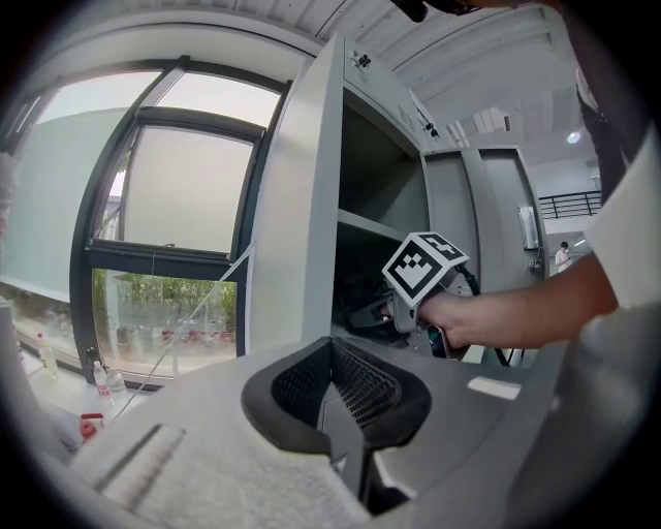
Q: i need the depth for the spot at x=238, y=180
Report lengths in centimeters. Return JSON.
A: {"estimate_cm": 75}
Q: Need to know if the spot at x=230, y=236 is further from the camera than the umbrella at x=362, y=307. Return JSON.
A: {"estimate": true}
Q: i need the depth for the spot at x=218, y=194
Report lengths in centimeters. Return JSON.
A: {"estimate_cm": 70}
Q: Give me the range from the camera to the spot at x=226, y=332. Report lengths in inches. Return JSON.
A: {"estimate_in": 32}
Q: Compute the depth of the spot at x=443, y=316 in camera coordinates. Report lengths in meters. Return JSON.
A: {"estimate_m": 0.16}
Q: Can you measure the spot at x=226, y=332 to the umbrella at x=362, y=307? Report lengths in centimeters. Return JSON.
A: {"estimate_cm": 96}
